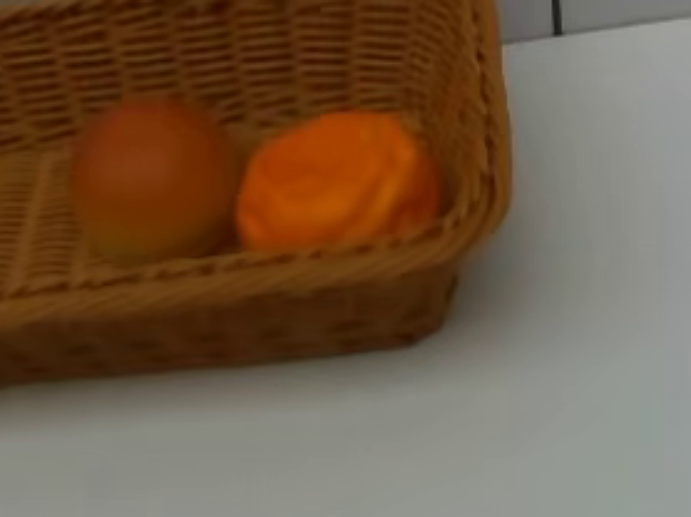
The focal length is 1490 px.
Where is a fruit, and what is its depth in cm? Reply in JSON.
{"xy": [346, 177], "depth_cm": 51.5}
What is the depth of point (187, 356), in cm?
53.9
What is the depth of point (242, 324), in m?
0.519
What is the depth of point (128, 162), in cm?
55.5
